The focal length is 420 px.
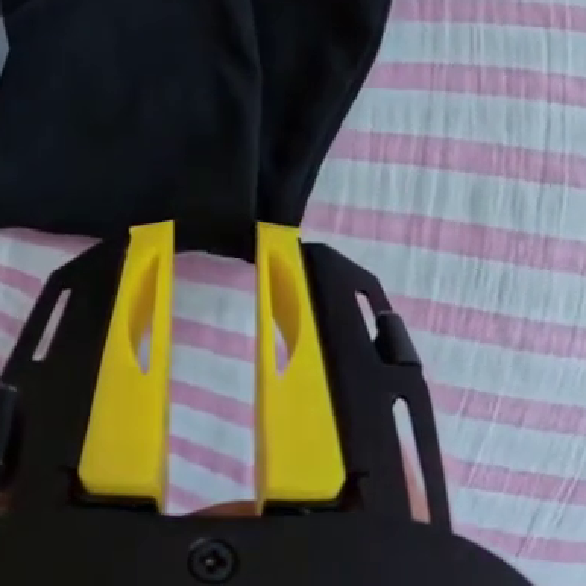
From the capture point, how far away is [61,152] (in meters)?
0.186

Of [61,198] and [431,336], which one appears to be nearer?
[431,336]

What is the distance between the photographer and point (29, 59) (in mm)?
187

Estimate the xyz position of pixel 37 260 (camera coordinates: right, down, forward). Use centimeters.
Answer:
(-14.0, -1.5, 20.4)

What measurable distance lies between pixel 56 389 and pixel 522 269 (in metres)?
0.150

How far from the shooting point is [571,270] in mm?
141

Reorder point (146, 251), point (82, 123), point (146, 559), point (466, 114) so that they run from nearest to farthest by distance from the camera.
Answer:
point (146, 559), point (146, 251), point (466, 114), point (82, 123)

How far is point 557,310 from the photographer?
14.4cm

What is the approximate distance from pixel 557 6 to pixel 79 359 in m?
0.197

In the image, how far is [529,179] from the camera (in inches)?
5.54

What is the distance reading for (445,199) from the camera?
15.0 cm

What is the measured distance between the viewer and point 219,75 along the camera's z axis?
162 millimetres

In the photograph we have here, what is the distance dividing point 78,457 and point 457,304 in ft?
0.442

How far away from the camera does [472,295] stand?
152mm

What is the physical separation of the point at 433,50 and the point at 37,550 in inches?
7.16

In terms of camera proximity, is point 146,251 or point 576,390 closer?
point 146,251

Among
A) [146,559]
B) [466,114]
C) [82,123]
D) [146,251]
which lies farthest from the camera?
[82,123]

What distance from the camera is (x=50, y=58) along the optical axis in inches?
7.22

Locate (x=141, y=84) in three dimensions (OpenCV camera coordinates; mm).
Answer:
(-69, -97, 172)

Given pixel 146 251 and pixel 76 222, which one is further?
pixel 76 222

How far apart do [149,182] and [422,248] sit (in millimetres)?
115

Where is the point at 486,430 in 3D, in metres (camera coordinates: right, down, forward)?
(0.076, 0.054, 0.156)

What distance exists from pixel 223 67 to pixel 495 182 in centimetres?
11.9
